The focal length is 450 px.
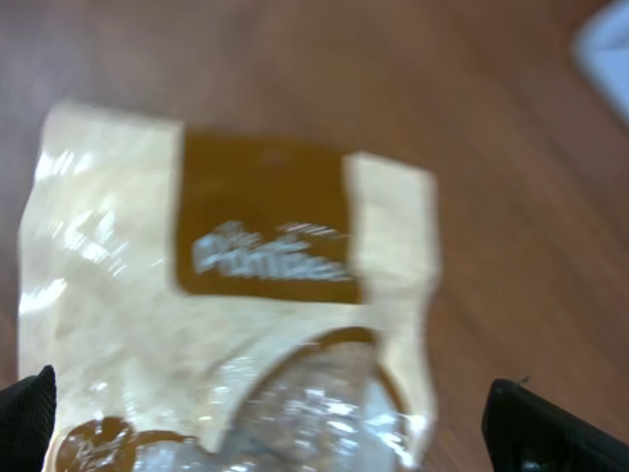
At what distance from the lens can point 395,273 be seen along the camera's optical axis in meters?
0.197

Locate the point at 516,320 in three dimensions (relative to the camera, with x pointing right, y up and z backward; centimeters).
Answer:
(9.2, -3.9, -21.5)

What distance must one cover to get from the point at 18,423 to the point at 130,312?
8.0 centimetres

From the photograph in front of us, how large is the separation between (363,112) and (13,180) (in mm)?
146

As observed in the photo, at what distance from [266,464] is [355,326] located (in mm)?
62

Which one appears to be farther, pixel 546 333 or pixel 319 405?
pixel 546 333

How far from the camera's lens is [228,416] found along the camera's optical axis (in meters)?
0.162

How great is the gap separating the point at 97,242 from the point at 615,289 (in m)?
0.245

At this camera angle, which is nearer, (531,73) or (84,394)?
(84,394)

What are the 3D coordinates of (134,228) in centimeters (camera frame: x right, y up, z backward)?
(-6.7, 0.3, -16.1)

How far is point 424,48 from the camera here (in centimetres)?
22.6

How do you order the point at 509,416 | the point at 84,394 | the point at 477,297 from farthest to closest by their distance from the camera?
the point at 477,297
the point at 84,394
the point at 509,416

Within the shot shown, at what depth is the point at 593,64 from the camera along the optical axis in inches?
9.87

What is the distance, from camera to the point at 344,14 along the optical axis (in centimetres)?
21.3

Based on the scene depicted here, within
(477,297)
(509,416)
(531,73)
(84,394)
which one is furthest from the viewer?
(531,73)

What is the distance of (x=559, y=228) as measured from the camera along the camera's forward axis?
0.234 meters

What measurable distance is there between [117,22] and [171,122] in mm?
47

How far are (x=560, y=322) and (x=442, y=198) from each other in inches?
3.25

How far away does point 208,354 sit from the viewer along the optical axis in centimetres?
16.3

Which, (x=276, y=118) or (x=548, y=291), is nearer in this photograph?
(x=276, y=118)

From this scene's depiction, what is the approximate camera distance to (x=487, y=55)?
9.42 inches

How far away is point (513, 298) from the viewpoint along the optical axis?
0.216 metres

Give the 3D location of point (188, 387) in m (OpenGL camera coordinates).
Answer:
(-0.046, -0.055, -0.158)
